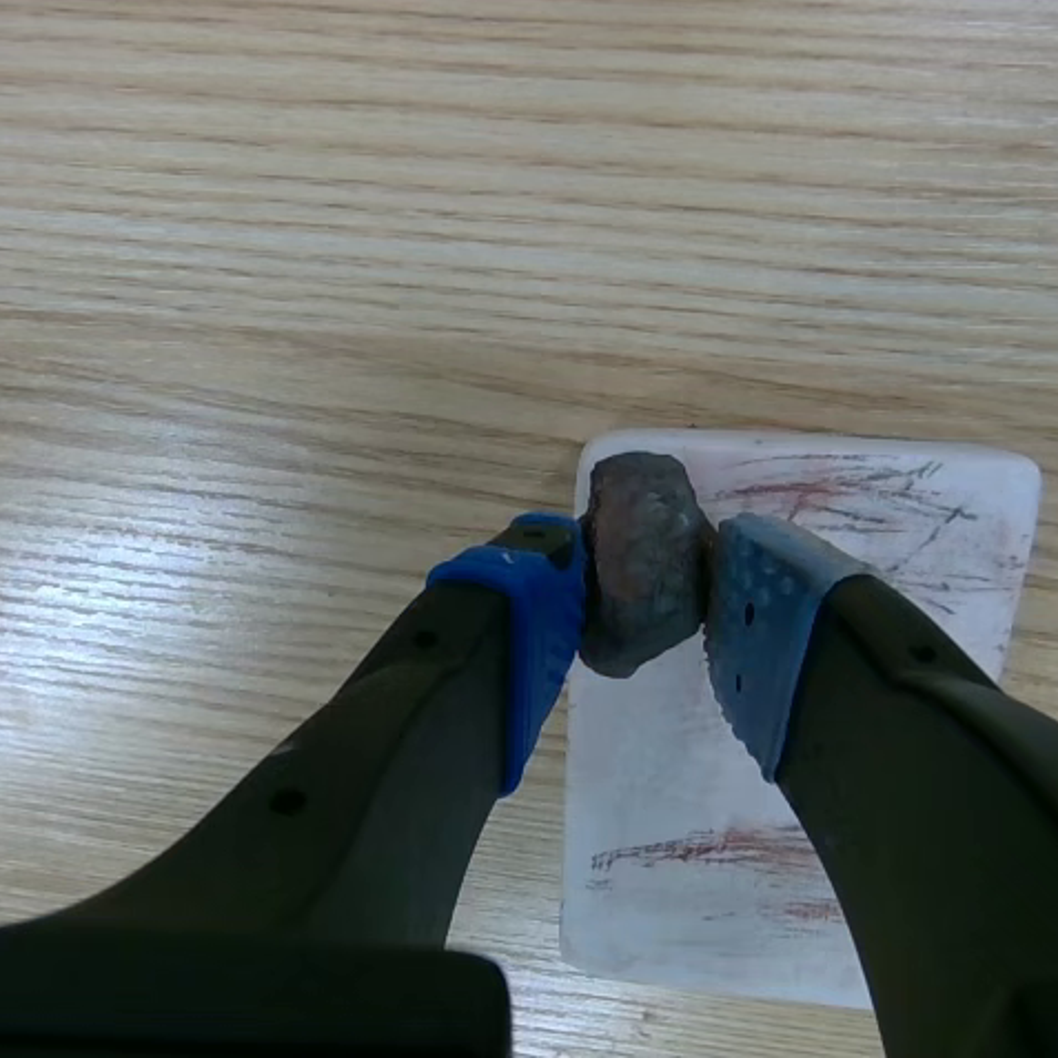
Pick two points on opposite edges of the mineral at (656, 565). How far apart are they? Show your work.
True size ≈ 1.9 cm
Edge pixels: (590, 564), (707, 566)
Size in pixels = √((707 − 590)² + (566 − 564)²) = 117 px
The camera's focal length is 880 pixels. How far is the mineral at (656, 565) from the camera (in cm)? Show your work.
Depth = focal length × true size ÷ size in pixels = 880 × 1.9 ÷ 117 = 14.3 cm
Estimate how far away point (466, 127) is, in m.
0.112
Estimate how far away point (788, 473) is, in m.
0.118
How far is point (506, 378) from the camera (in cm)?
12.3
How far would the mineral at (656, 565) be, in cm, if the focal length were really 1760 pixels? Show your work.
Depth = focal length × true size ÷ size in pixels = 1760 × 1.9 ÷ 117 = 28.6 cm
